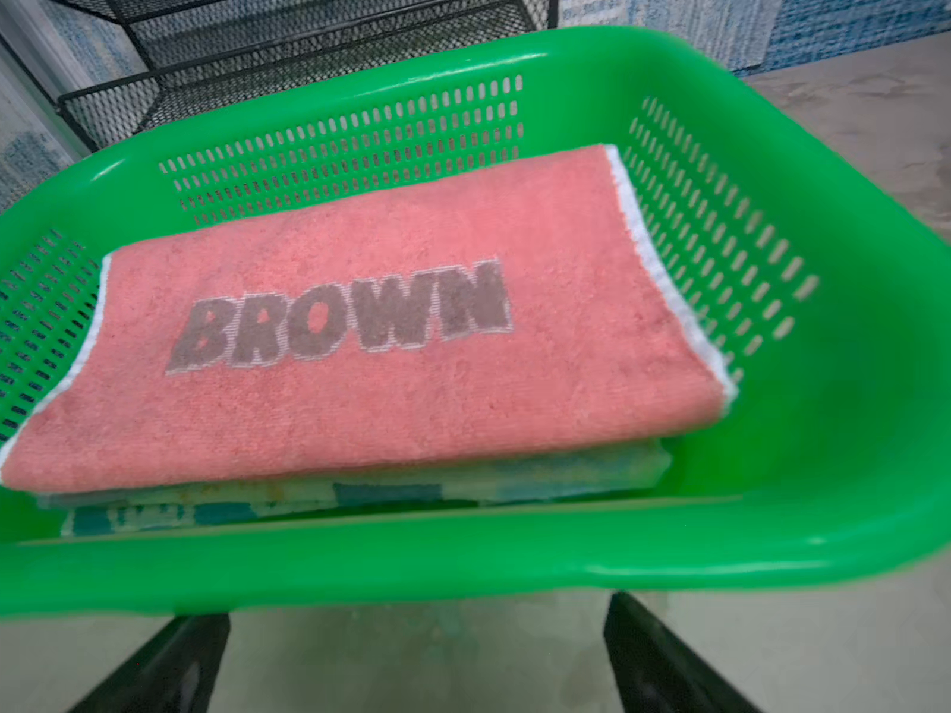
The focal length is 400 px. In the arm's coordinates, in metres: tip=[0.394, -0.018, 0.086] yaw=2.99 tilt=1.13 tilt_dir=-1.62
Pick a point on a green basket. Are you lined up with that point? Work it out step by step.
Green basket: at (849, 466)
Going straight down, the gripper lands at: (413, 575)
Gap right in the image ≈ 0.094 m
Gap up in the image ≈ 0.014 m
Image right, in the arm's axes = (cos(yaw), sin(yaw)) = (cos(2.99), sin(2.99)) = (-0.989, 0.151)
Image up, in the arm's axes = (-sin(yaw), cos(yaw)) = (-0.151, -0.989)
Move = gap right · image right + gap up · image up = 0.094 · (-0.989, 0.151) + 0.014 · (-0.151, -0.989) = (-0.095, 0.000) m
Goal = tip + move = (0.394, -0.018) + (-0.095, 0.000) = (0.299, -0.018) m
Length of the move = √((-0.095)² + 0.000²) = 0.095 m
Lined up (within 0.02 m)? 0.095 ≥ 0.02, so no
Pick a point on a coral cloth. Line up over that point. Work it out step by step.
Coral cloth: at (464, 315)
Going straight down, the gripper lands at: (413, 575)
Gap right in the image ≈ 0.017 m
Gap up in the image ≈ 0.087 m
Image right, in the arm's axes = (cos(yaw), sin(yaw)) = (cos(2.99), sin(2.99)) = (-0.989, 0.151)
Image up, in the arm's axes = (-sin(yaw), cos(yaw)) = (-0.151, -0.989)
Move = gap right · image right + gap up · image up = 0.017 · (-0.989, 0.151) + 0.087 · (-0.151, -0.989) = (-0.030, -0.083) m
Goal = tip + move = (0.394, -0.018) + (-0.030, -0.083) = (0.364, -0.101) m
Length of the move = √((-0.030)² + (-0.083)²) = 0.088 m
Lined up before moving (within 0.02 m)? 0.088 ≥ 0.02, so no
